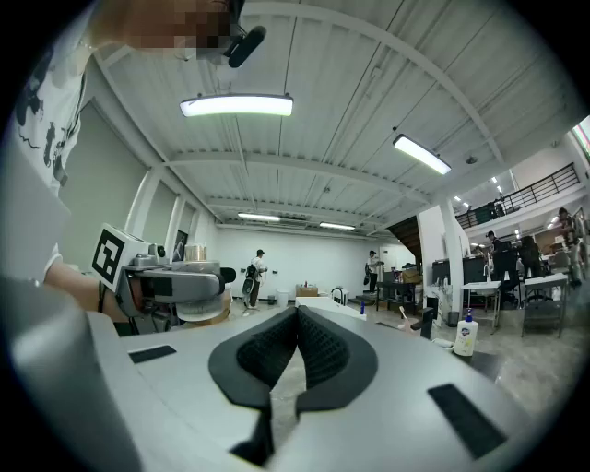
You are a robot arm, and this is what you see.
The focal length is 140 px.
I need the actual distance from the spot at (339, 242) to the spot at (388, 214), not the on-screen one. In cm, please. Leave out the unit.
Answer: 234.2
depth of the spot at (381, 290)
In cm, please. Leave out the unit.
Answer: 466.7
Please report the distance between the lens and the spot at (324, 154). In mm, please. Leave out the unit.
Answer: 2219
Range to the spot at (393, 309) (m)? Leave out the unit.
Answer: 3.738
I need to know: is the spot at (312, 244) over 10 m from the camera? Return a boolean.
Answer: False
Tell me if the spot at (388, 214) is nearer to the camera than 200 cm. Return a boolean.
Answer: False
